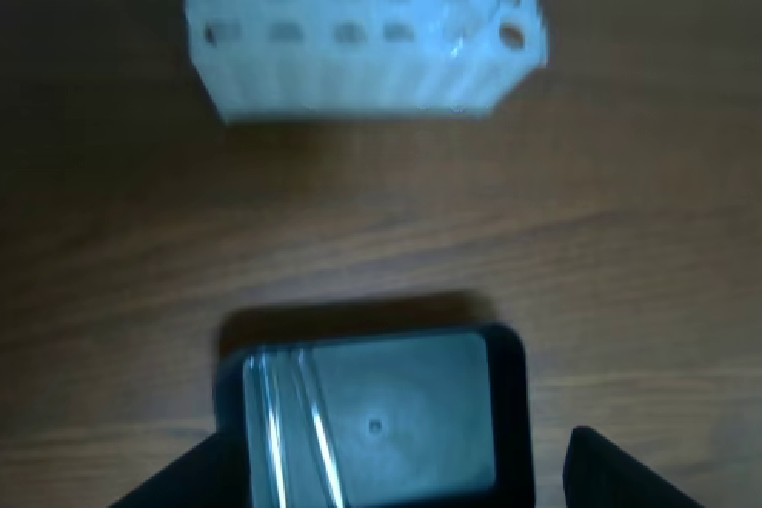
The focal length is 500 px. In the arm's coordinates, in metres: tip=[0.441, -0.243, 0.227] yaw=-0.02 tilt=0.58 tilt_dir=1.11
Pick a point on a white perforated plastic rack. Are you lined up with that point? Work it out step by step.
White perforated plastic rack: pixel (302, 56)
Where the gripper would land: (330, 344)
Gap right in the picture ≈ -0.023 m
Gap up in the picture ≈ 0.155 m
Picture right, in the arm's axes = (cos(yaw), sin(yaw)) = (cos(-0.02), sin(-0.02)) = (1.000, -0.020)
Picture up, in the arm's axes = (-sin(yaw), cos(yaw)) = (0.020, 1.000)
Move = gap right · picture right + gap up · picture up = -0.023 · (1.000, -0.020) + 0.155 · (0.020, 1.000) = (-0.020, 0.155) m
New position = tip + move = (0.441, -0.243) + (-0.020, 0.155) = (0.421, -0.088) m
Distance to move = √((-0.020)² + 0.155²) = 0.156 m
Lined up (within 0.02 m)? 0.156 ≥ 0.02, so no
